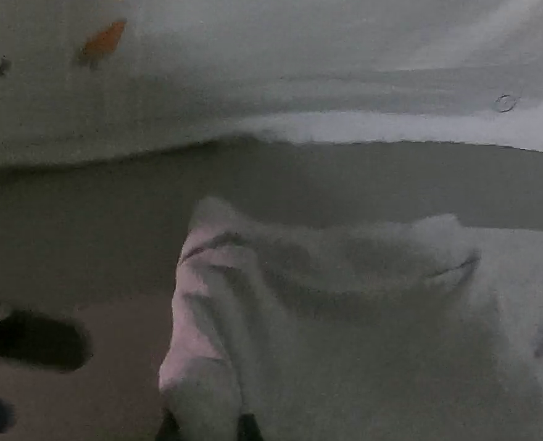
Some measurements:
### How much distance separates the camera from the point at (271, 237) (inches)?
Approx. 12.5 inches.

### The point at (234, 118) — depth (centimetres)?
Approx. 52.2 centimetres.

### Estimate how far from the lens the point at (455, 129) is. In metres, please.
Approx. 0.526 metres.

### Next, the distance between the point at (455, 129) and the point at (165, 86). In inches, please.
Approx. 13.5 inches.

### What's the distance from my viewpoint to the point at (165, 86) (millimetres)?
Approx. 486 millimetres.

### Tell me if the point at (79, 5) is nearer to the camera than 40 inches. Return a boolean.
True

